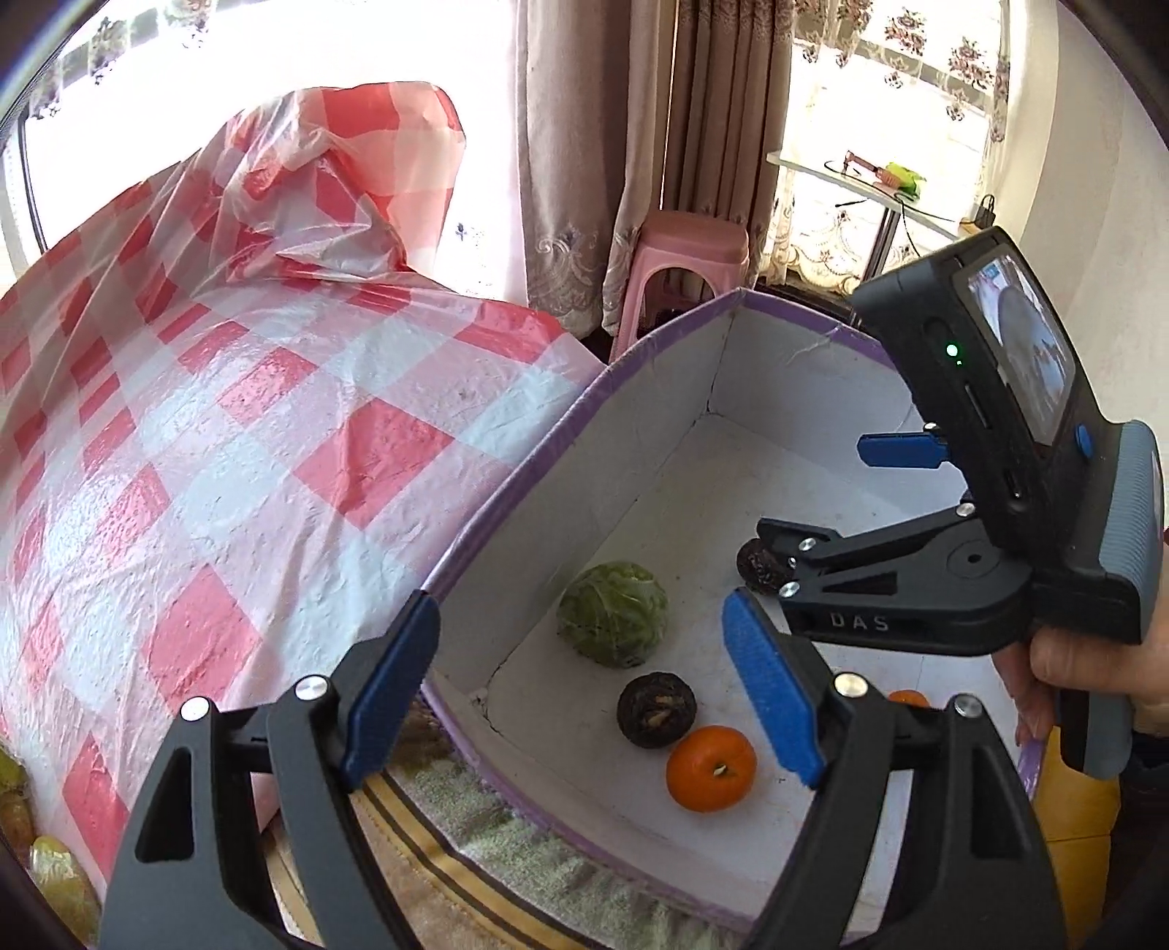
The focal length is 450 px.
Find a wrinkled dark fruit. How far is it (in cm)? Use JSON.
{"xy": [655, 707], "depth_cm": 19.4}
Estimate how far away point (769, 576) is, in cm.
24.3
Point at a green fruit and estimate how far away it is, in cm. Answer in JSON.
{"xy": [611, 614], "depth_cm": 21.9}
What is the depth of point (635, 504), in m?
0.301
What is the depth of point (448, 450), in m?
0.180
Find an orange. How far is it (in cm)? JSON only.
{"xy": [712, 763], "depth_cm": 16.6}
